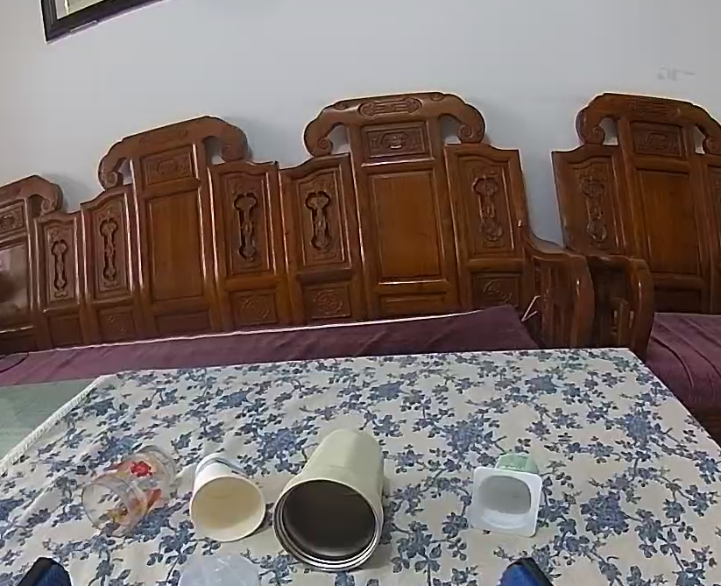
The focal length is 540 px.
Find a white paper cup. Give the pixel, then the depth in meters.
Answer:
(225, 495), 0.460 meters

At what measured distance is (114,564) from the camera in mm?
425

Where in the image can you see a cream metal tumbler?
[333,499]

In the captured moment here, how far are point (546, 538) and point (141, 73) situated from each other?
5.795 ft

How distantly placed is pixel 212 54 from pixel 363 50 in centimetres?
47.0

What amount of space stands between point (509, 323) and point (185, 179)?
3.452 ft

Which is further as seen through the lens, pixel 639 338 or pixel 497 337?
pixel 497 337

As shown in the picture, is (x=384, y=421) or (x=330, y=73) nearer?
(x=384, y=421)

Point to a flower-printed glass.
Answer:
(129, 497)

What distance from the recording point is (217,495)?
1.499ft

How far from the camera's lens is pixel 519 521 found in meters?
0.438

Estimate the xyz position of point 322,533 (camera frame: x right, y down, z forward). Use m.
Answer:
(-0.030, 0.209, 0.439)

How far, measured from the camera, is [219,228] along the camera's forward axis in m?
1.612

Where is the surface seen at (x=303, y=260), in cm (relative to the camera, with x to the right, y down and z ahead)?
(-16.4, -9.6, 157.7)

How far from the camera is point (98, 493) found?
55.2 centimetres

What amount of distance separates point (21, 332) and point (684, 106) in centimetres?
237.8

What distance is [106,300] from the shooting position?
165.7 centimetres

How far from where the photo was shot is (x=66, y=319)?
5.499 ft

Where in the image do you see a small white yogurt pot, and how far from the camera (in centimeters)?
(505, 497), 44.1 centimeters

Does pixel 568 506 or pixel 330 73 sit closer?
pixel 568 506

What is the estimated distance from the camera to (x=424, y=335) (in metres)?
1.331
